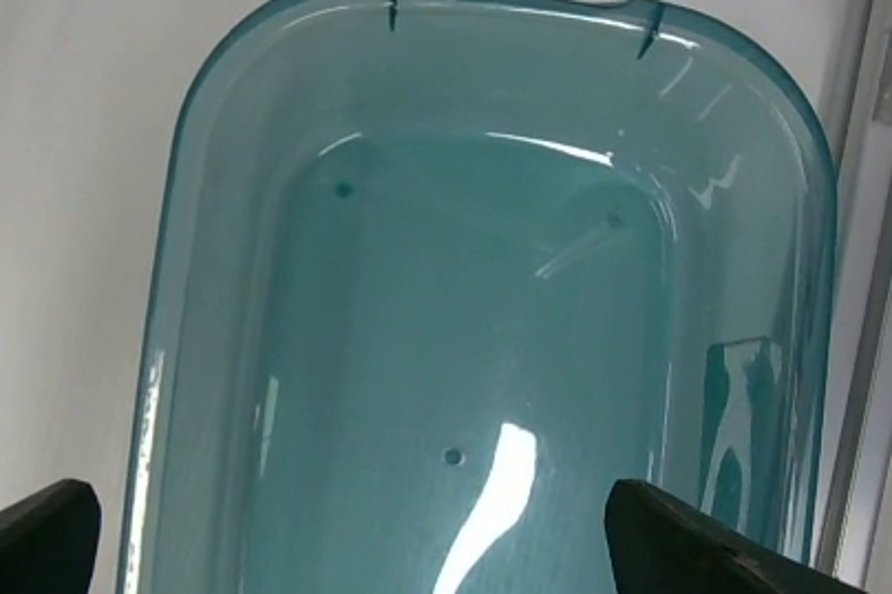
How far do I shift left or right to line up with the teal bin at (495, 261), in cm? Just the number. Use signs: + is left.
-6.3
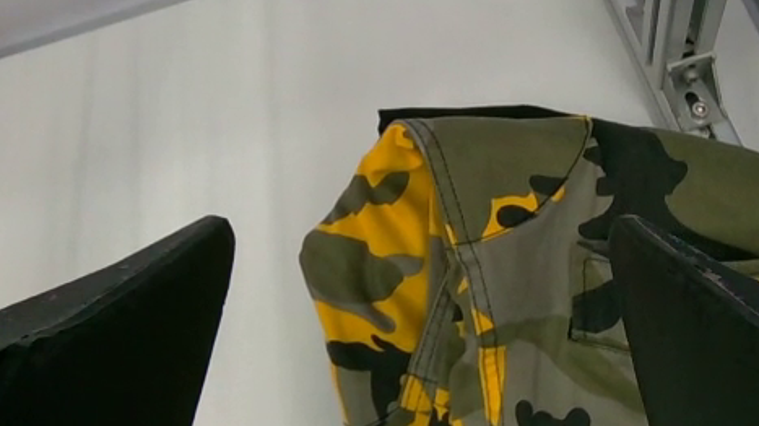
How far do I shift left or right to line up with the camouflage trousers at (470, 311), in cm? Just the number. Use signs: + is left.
-2.2
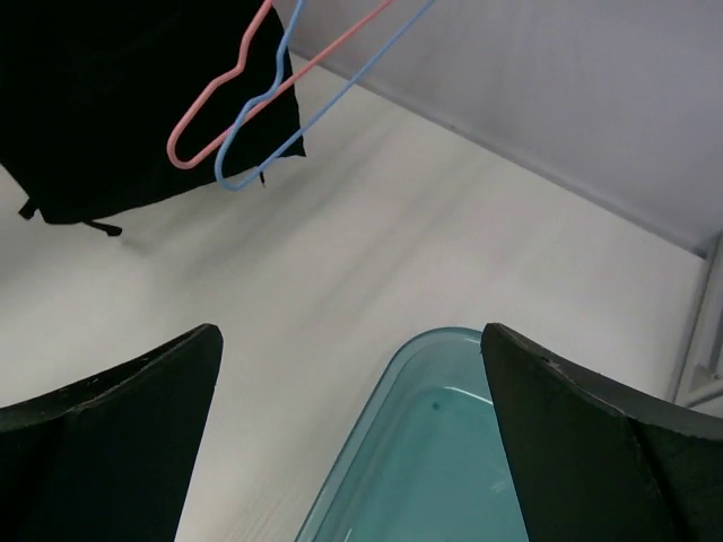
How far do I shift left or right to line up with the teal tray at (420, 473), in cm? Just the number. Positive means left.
-6.5
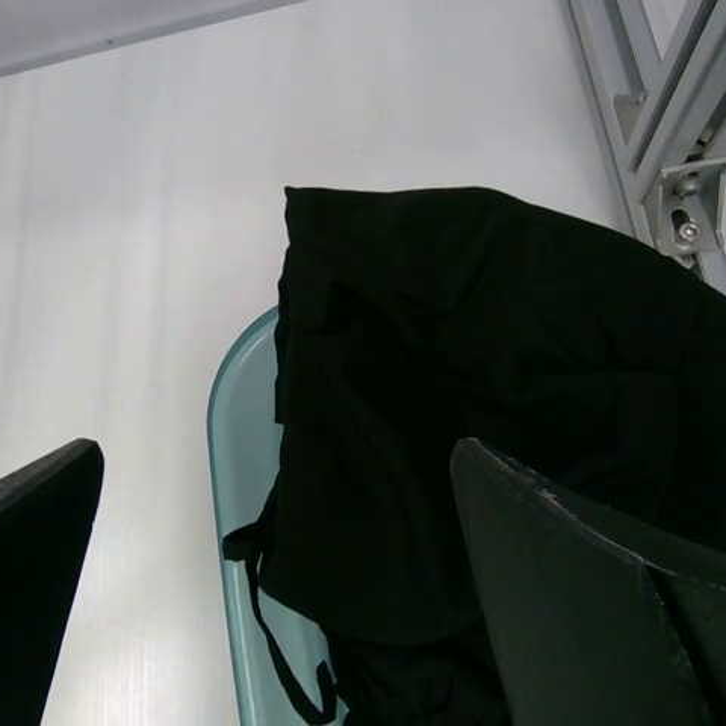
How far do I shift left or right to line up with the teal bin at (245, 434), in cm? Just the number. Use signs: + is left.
2.4
